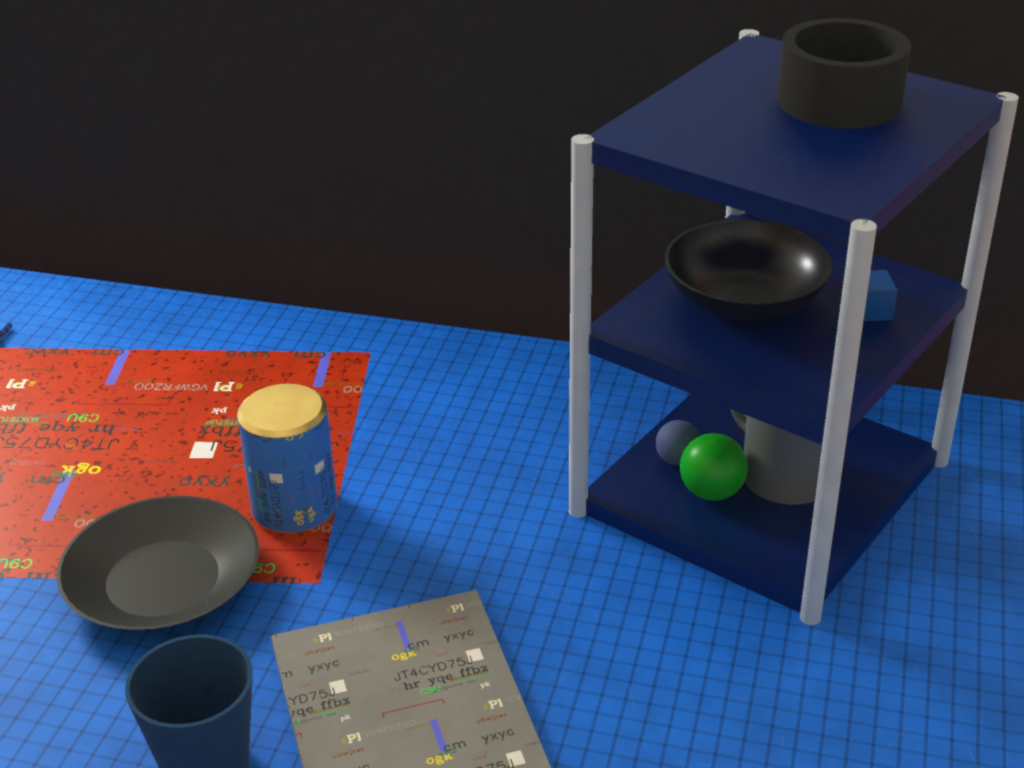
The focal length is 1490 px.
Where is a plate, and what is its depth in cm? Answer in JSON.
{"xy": [157, 562], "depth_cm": 123.6}
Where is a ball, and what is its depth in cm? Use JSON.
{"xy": [713, 466], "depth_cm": 123.4}
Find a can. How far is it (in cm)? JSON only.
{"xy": [288, 458], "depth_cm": 121.9}
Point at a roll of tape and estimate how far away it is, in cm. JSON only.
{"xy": [839, 82], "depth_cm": 107.3}
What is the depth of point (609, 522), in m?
1.270
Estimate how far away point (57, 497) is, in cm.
131.5
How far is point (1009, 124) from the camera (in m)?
1.139
